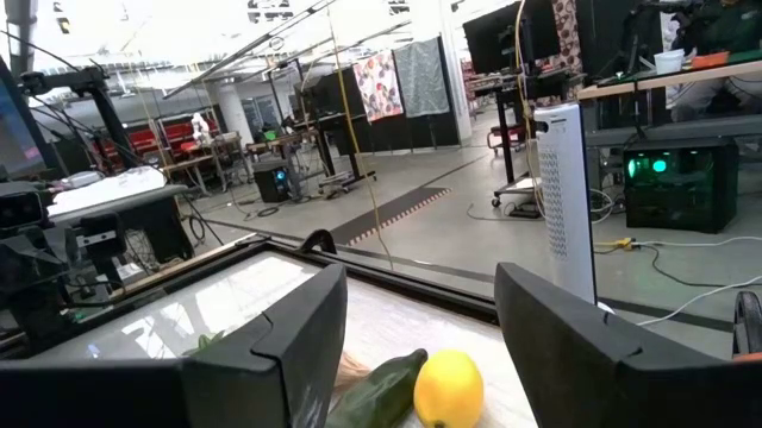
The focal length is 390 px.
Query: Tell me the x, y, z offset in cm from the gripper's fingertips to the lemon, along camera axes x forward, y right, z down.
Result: (16.1, 3.4, 10.3)
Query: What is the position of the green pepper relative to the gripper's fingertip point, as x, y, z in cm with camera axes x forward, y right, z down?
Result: (19.7, -1.2, 11.9)
